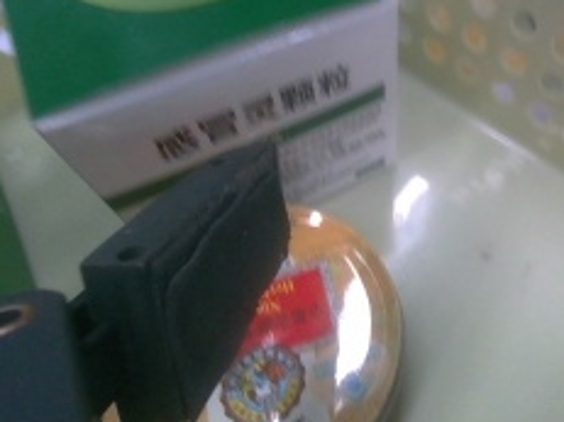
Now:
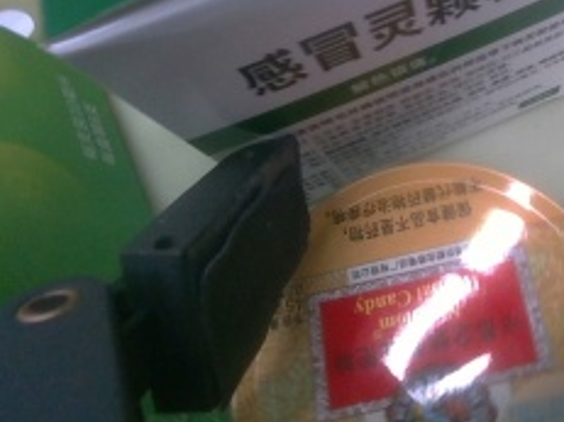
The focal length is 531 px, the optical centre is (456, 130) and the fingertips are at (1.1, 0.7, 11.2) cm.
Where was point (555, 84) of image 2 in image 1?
[379, 155]
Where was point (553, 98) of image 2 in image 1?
[382, 170]
